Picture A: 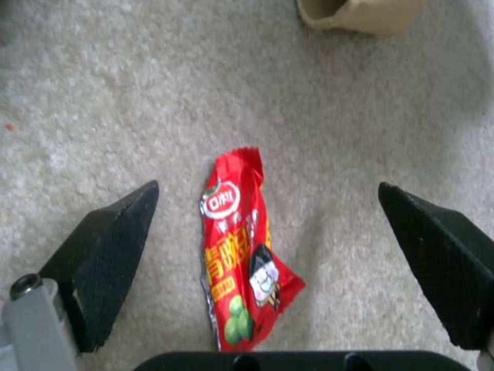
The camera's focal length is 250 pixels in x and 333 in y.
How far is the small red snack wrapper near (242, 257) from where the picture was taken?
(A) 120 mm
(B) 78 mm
(A)
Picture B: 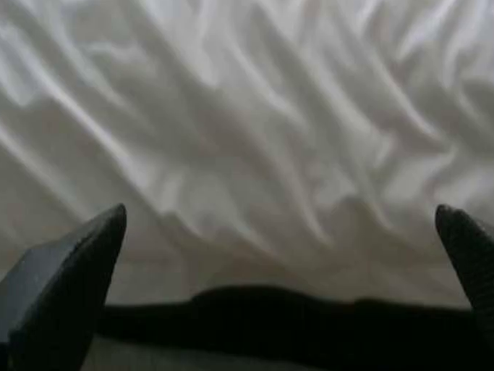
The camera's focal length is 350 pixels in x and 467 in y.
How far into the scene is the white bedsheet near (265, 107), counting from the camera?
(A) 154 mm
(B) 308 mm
(B)
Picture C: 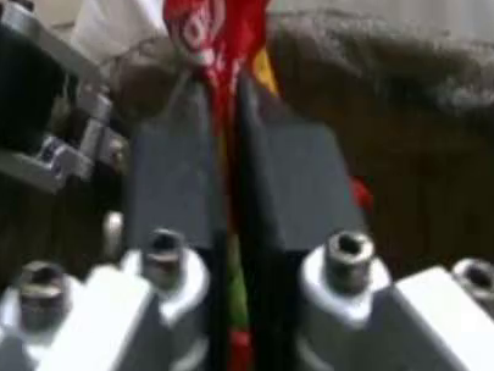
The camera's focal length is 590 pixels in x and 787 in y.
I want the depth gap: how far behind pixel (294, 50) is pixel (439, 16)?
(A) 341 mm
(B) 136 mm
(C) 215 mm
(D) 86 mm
(C)
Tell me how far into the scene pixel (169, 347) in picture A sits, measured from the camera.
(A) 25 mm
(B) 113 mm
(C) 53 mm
(B)
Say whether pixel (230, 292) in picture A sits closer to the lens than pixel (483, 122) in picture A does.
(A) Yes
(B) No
(A)
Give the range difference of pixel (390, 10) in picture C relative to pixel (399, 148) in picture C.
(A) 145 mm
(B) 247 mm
(B)
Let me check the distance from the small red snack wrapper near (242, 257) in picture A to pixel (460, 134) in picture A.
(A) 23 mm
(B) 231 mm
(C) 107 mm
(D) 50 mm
(B)
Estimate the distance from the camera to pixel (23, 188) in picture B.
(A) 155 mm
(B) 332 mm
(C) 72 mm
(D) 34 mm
(B)
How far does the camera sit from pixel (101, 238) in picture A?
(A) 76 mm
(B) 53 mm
(A)
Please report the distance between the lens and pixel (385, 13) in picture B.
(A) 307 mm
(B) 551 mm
(A)
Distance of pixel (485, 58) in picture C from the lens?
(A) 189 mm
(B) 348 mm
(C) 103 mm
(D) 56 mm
(A)
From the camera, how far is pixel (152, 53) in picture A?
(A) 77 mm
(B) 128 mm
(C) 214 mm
(B)
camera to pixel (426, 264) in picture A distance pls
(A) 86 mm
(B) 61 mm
(A)
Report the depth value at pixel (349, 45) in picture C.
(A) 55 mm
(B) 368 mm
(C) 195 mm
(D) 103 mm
(C)
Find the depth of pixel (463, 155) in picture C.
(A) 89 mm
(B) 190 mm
(B)
